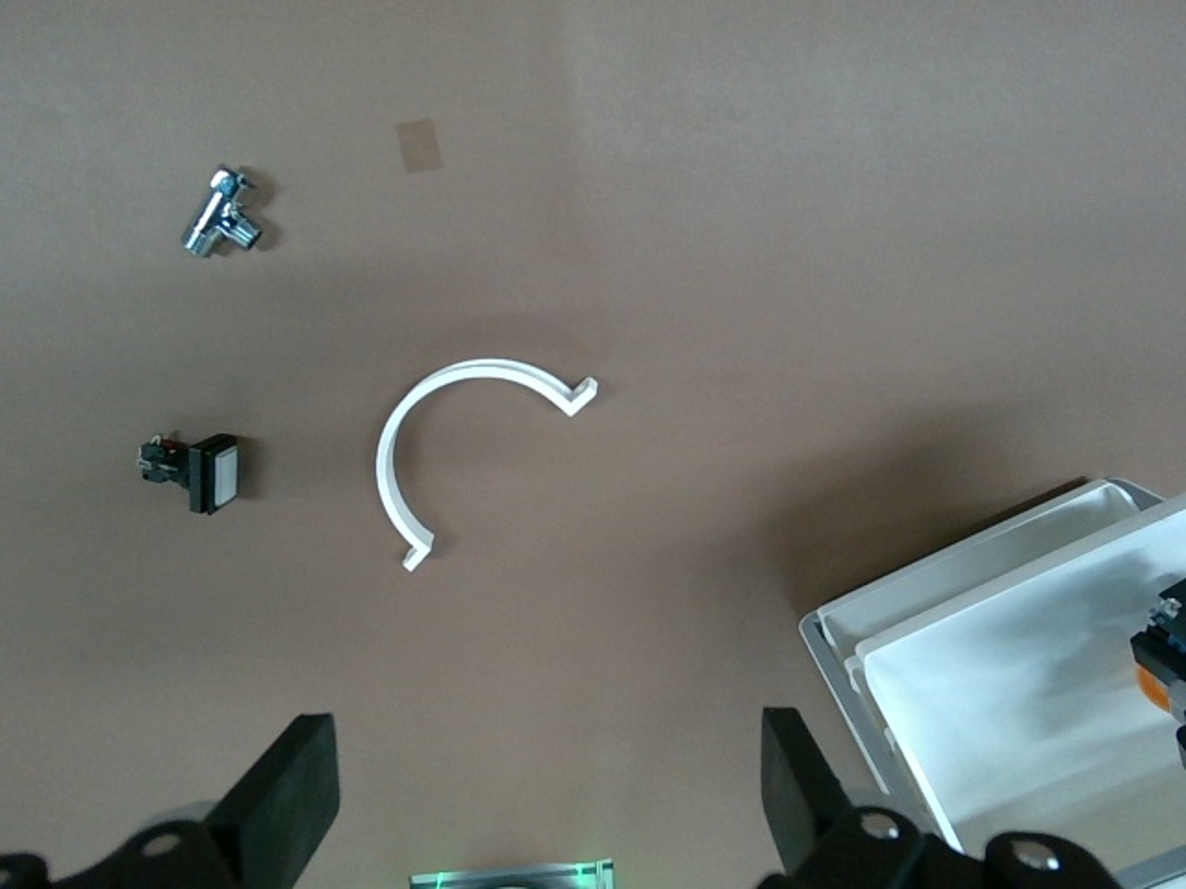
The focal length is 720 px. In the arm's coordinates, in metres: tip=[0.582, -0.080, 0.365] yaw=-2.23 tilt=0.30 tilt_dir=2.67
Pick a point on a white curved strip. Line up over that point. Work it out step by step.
White curved strip: at (488, 369)
Spot straight below the gripper: (552, 348)
Gap right in the image ≈ -0.045 m
Gap up in the image ≈ -0.011 m
Image right, in the arm's axes = (cos(yaw), sin(yaw)) = (cos(-2.23), sin(-2.23)) = (-0.612, -0.790)
Image up, in the arm's axes = (-sin(yaw), cos(yaw)) = (0.790, -0.612)
Move = gap right * image right + gap up * image up = -0.045 * (-0.612, -0.790) + (-0.011) * (0.790, -0.612) = (0.019, 0.042) m
Goal = tip + move = (0.582, -0.080) + (0.019, 0.042) = (0.601, -0.038) m
Length of the move = sqrt(0.019^2 + 0.042^2) = 0.046 m
Lined up to begin with (within 0.02 m)? 0.046 >= 0.02, so no
